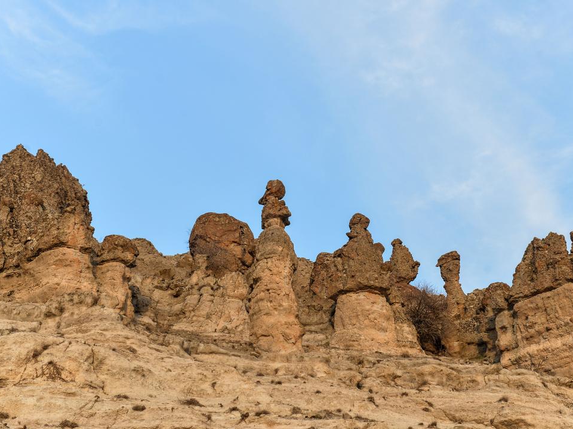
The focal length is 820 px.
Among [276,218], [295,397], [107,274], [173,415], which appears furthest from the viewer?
[276,218]

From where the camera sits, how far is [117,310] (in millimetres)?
28796

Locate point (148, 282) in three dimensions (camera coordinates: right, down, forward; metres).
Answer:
(-5.99, 2.95, 36.04)

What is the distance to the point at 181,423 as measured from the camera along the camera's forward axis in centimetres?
1897

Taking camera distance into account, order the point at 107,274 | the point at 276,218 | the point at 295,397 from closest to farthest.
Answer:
the point at 295,397, the point at 107,274, the point at 276,218

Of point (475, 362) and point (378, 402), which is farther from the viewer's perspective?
point (475, 362)

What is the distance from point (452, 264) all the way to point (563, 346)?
1405 centimetres

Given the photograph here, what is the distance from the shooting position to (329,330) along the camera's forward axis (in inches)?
1342

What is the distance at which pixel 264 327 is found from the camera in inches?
1187

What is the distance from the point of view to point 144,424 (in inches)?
737

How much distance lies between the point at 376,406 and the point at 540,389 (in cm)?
607

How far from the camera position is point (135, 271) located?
37942 millimetres

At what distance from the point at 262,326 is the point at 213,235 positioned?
16.2 metres

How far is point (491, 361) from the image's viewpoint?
35.1m

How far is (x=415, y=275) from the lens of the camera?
4484 centimetres

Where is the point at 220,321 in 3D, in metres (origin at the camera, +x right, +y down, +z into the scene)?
(-2.58, 4.20, 32.37)

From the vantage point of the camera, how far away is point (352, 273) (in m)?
34.4

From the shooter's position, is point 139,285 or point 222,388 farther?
point 139,285

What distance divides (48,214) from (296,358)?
11.3 meters

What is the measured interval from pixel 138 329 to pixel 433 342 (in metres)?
18.0

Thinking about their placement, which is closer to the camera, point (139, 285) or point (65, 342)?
point (65, 342)

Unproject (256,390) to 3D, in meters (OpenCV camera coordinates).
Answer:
(-0.83, 4.89, 22.85)

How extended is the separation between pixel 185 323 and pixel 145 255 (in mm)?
10364
